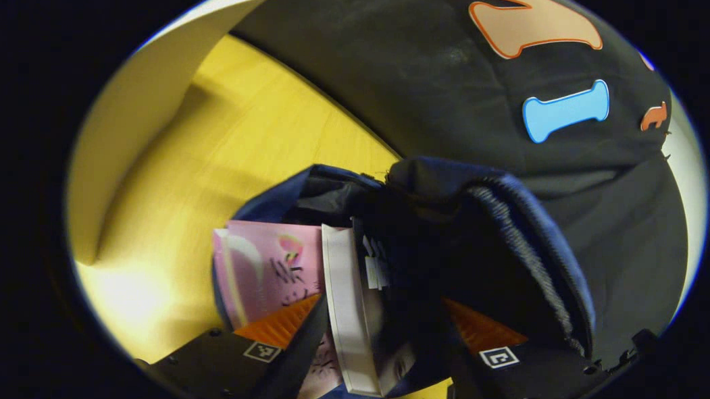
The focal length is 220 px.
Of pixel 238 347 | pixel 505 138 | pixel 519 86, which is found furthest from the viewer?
pixel 505 138

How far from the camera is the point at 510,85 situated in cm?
25.6

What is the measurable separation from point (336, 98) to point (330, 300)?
43.6 centimetres

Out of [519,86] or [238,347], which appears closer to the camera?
[238,347]

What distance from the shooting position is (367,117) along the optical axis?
0.445 meters

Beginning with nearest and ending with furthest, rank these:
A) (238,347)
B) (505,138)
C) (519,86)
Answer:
(238,347), (519,86), (505,138)

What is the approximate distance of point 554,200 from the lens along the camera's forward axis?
0.376m

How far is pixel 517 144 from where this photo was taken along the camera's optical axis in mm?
348

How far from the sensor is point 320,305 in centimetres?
12.0

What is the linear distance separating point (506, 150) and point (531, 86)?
178mm

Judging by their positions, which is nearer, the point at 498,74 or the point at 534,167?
the point at 498,74

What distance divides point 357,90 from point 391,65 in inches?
3.70

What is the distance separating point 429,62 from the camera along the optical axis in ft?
0.925

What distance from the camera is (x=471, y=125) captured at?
14.03 inches

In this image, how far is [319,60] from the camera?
1.054ft

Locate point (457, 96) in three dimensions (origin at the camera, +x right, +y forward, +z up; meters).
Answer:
(0.174, 0.317, 0.215)

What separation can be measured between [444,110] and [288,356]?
0.436m

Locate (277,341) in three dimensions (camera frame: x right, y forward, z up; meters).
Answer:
(-0.040, 0.076, -0.074)

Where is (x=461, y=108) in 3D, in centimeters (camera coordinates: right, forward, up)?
(18.9, 33.3, 19.7)

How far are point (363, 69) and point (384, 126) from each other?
15.8 centimetres

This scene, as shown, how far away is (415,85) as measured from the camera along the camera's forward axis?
32.9 cm
